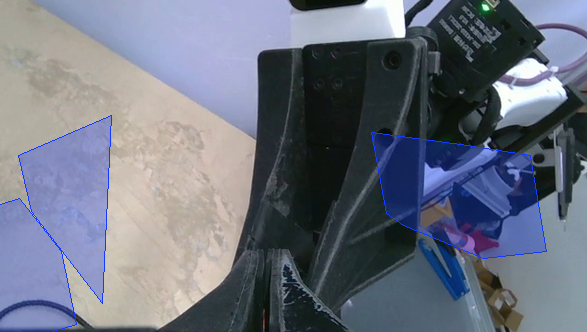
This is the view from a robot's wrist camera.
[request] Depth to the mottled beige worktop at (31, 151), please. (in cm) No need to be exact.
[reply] ~47 cm.
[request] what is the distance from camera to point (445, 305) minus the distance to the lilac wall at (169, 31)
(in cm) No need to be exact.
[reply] ~11 cm.
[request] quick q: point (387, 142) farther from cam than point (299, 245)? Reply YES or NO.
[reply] NO.
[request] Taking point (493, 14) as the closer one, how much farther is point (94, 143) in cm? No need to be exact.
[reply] ~31 cm.
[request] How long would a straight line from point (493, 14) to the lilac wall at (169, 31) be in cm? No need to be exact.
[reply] ~61 cm.
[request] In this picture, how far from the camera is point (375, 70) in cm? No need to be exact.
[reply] ~17 cm.
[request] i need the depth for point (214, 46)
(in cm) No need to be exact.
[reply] ~73 cm.
